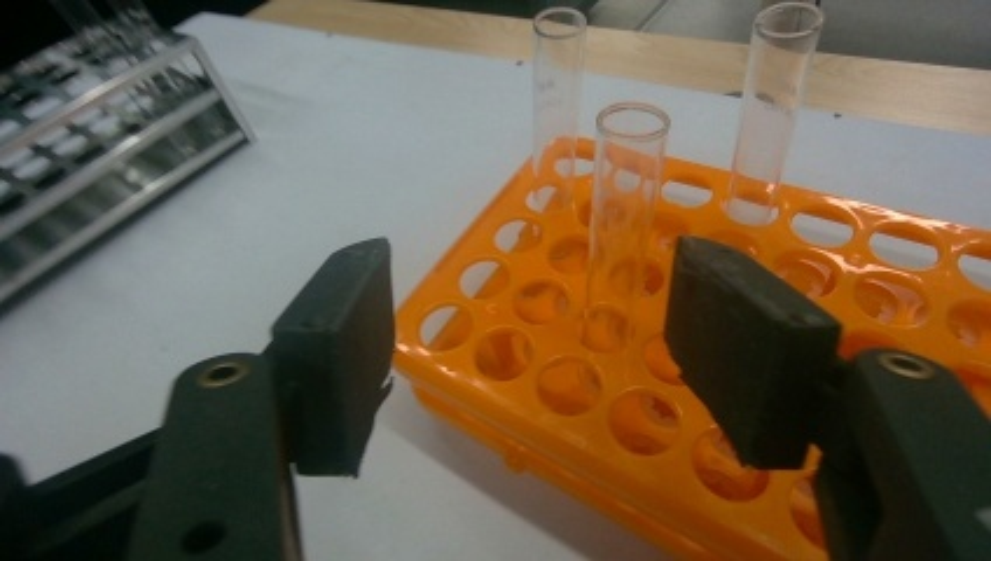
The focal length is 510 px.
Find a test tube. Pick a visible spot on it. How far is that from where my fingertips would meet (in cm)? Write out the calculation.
Where the fingertips would meet: pixel (534, 319), depth: about 11.2 cm
Test tube: pixel (763, 141), depth: about 14.5 cm
Ahead = object depth - fingertip depth = 14.5 - 11.2 = 3.3 cm
Right of the fingertips: about 6.9 cm
Down from the fingertips: about -4.9 cm
Distance = sqrt(ahead^2 + right^2 + down^2) = sqrt(3.3^2 + 6.9^2 + (-4.9)^2) = 9.1 cm
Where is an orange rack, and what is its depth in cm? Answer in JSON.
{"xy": [599, 426], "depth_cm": 13.4}
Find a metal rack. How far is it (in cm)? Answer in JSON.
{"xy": [122, 118], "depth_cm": 29.5}
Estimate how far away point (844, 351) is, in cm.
13.9
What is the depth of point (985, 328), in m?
0.14
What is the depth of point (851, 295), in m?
0.15
